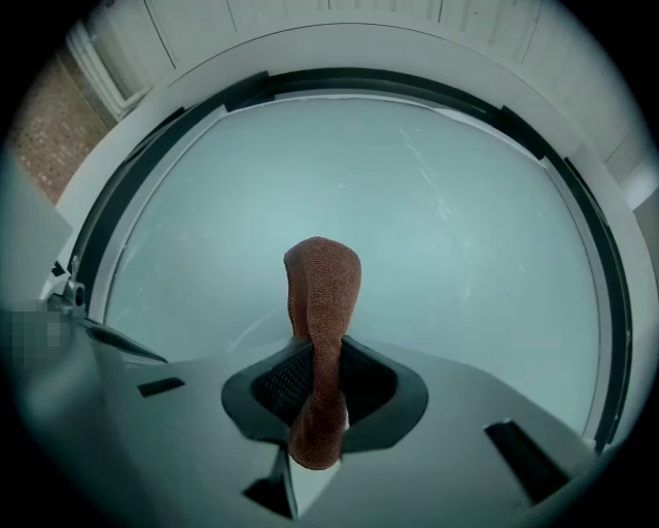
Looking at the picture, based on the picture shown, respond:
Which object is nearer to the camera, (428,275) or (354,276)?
(354,276)

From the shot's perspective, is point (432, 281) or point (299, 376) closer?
point (299, 376)

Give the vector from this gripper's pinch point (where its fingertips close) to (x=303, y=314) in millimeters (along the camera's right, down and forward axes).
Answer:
(-13, -14, 4)

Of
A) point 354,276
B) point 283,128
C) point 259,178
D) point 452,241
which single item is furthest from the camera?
point 283,128

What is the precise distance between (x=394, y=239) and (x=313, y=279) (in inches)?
5.43

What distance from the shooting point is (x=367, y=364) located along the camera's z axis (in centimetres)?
7.2

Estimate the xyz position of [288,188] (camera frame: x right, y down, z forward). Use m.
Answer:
(-0.069, -0.122, 0.241)

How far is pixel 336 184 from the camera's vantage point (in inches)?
9.30

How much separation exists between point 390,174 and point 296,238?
19.5cm

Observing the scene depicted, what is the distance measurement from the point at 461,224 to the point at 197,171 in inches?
23.52

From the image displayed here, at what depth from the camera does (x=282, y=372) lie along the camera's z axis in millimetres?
65

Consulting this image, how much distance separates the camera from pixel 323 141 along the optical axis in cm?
29.0

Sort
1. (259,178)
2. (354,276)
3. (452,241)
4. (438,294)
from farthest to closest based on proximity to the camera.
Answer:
(259,178) > (452,241) > (438,294) > (354,276)

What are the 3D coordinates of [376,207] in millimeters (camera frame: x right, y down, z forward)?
(67, -78, 214)

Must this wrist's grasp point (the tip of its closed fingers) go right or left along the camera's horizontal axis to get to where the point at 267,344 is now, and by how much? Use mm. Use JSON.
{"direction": "left", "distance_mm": 64}

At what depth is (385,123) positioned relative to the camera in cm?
31.8

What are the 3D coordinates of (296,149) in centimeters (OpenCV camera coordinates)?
(-7.3, -24.0, 28.6)

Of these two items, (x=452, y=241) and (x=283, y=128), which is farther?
(x=283, y=128)

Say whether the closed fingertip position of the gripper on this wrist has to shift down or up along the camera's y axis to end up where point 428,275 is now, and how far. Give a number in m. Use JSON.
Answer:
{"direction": "up", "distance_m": 0.035}

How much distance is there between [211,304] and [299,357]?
6.87 inches

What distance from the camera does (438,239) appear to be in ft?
0.621

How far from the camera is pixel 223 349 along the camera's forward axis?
15.6 centimetres

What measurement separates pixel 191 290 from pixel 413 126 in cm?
61.2

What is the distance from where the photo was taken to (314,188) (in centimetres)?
23.6

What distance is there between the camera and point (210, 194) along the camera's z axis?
0.259 m

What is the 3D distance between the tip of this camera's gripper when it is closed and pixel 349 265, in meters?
0.054

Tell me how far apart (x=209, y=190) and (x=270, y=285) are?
0.883 feet
